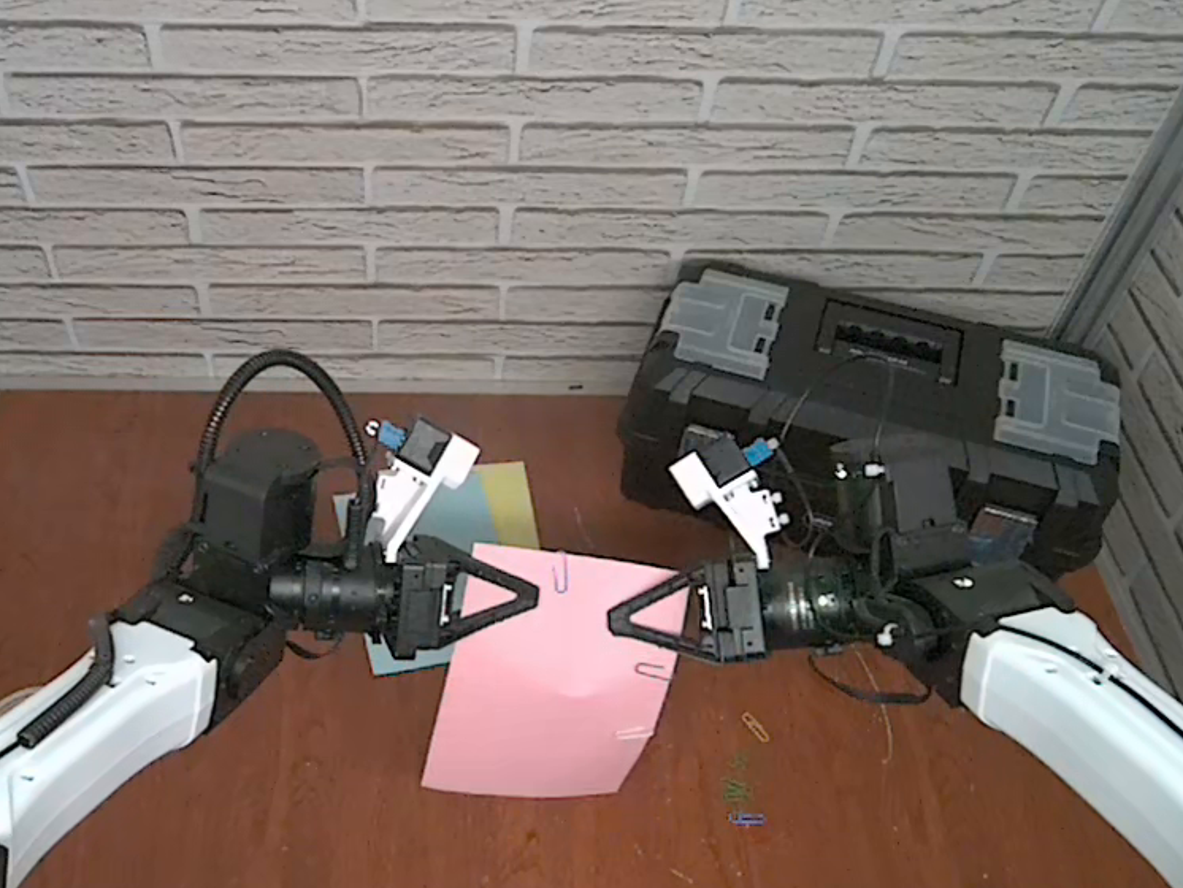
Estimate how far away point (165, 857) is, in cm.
90.9
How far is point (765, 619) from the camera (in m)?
0.719
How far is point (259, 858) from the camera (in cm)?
90.4
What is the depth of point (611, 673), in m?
0.768
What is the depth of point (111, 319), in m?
1.209
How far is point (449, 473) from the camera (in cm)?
71.7
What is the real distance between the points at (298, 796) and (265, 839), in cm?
4.4
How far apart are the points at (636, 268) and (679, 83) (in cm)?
20.1
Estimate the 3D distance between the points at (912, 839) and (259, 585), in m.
0.591
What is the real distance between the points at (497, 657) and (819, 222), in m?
0.612
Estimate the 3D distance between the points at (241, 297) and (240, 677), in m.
0.623
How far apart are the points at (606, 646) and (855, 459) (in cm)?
20.0
